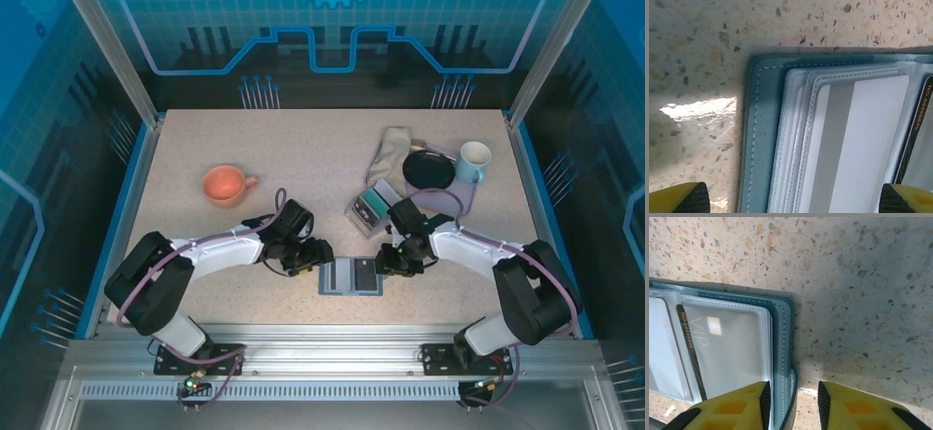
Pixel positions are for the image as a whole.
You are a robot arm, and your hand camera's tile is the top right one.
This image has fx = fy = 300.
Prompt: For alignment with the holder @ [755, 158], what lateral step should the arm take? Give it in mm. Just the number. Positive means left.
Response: 15

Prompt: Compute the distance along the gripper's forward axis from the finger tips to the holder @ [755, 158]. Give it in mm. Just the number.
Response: 21

